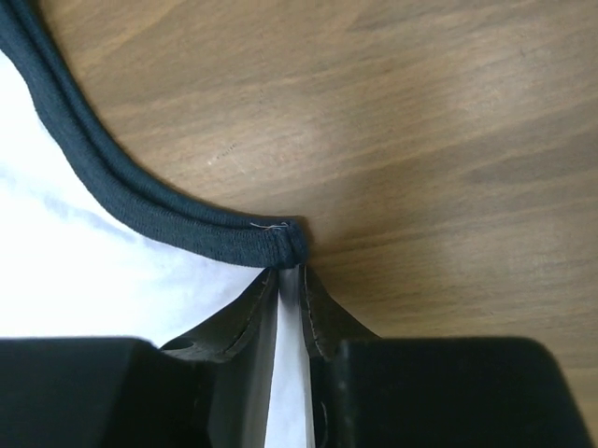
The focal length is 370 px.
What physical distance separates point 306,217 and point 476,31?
0.083 m

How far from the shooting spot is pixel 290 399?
0.171 meters

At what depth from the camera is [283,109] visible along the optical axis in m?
0.135

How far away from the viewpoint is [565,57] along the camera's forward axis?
4.29 inches

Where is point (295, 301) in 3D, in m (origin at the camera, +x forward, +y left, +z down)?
(0.154, 0.002, 0.031)

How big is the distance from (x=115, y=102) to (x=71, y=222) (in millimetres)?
63

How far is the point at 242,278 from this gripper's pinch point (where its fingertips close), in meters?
0.023

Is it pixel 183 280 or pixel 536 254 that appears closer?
pixel 536 254

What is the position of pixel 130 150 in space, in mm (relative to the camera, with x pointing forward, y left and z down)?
(157, 73, -32)

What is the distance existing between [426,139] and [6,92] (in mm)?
179

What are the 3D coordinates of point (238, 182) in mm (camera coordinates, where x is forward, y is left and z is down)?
(148, 25, -18)

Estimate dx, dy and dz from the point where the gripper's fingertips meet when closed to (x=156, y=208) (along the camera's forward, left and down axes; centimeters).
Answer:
(0.9, 5.7, -2.7)

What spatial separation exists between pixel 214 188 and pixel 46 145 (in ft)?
0.270

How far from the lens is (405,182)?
13.1 centimetres

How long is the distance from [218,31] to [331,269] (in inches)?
3.90

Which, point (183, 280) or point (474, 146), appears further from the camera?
point (183, 280)

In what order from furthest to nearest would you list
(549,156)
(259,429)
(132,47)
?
(132,47) > (549,156) > (259,429)

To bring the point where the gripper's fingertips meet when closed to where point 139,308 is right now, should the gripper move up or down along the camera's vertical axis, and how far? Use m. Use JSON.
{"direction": "down", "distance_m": 0.021}

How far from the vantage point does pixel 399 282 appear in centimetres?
14.3

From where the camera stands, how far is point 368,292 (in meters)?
0.147

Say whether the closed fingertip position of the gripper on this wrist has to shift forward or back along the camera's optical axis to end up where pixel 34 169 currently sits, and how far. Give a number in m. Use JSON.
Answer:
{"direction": "forward", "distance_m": 0.021}

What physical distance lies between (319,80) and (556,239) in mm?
98

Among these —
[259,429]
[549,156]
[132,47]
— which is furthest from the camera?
[132,47]

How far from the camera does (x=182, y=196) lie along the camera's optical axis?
155 mm

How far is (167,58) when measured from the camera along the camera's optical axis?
0.141 m

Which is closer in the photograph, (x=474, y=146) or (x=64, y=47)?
(x=474, y=146)

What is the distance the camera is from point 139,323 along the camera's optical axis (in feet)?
0.604
